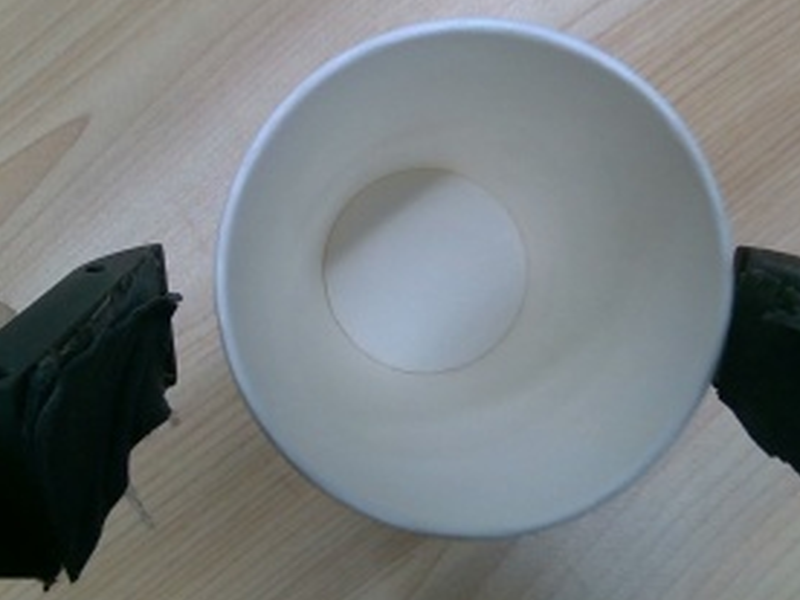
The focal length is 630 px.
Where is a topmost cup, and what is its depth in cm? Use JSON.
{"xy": [476, 247], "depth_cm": 16.8}
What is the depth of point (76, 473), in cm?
6.9
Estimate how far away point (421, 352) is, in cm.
16.6
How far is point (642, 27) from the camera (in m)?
0.170
